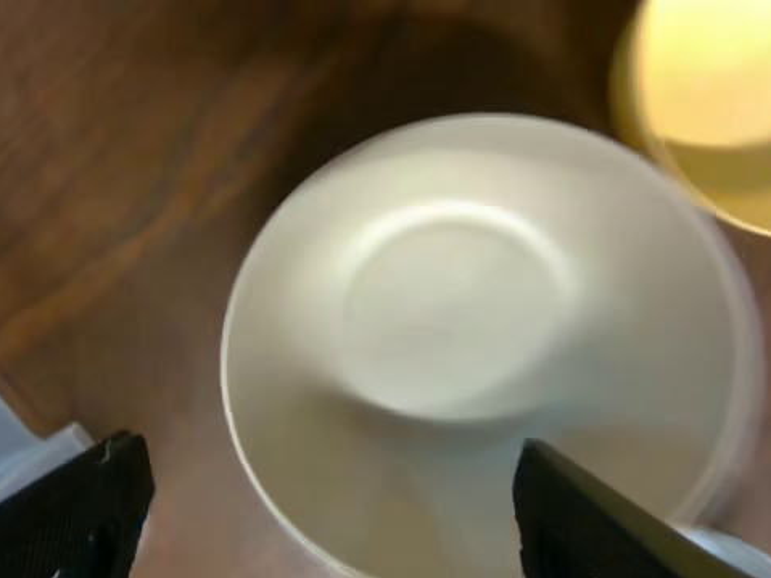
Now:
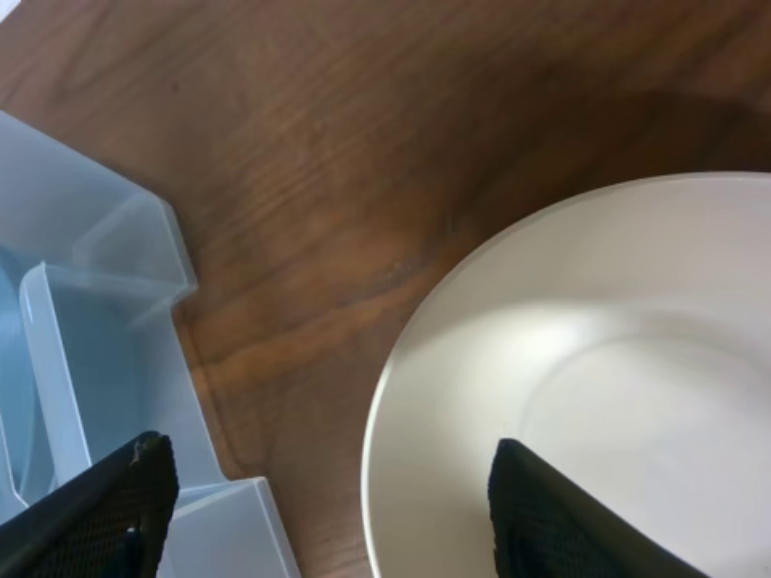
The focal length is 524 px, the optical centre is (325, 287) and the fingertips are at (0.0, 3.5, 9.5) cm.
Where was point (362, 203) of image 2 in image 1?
[94, 145]
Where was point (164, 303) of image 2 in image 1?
out of view
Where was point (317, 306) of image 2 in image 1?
[77, 258]
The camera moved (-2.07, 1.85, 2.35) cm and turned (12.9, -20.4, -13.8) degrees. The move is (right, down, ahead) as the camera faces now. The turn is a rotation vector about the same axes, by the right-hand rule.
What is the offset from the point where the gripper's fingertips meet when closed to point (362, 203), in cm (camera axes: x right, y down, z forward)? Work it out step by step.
In image 1: (94, 145)
Lens distortion: small
Corrected for the turn = (94, 145) rotated by (-12.9, 20.4, 13.8) degrees = (319, 248)
Parallax in y = 248 − 203 = 45 px
Pixels from centre = 248 − 287 = -39 px
Depth = (focal length × move down − pixels from centre × move ahead) ÷ parallax = (524 × 1.85 − (-39) × 2.35) ÷ 45 = (969.4 − (-91.65)) ÷ 45 = 1061.05 ÷ 45 = 23.6 cm
Right of the camera = (x − centre x) × depth ÷ focal length = (362 − 325) × 23.6 ÷ 524 = 1.7 cm
Down from the camera = (y − centre y) × depth ÷ focal length = (203 − 287) × 23.6 ÷ 524 = -3.8 cm
Offset = (right, down, depth) − fingertips = (1.7, -3.8, 23.6) − (0.0, 3.5, 9.5) = (1.7, -7.3, 14.1) cm
Between the fingers? no
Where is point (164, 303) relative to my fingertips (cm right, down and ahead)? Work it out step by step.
In image 1: out of view, so can't triangulate
Depth by eye ≈ 27.3 cm
Right of the camera = (x − centre x) × depth ÷ focal length = (164 − 325) × 27.3 ÷ 524 = -8.4 cm
Down from the camera = (y − centre y) × depth ÷ focal length = (303 − 287) × 27.3 ÷ 524 = 0.8 cm
Offset = (right, down, depth) − fingertips = (-8.4, 0.8, 27.3) − (0.0, 3.5, 9.5) = (-8.4, -2.7, 17.8) cm
Between the fingers? no
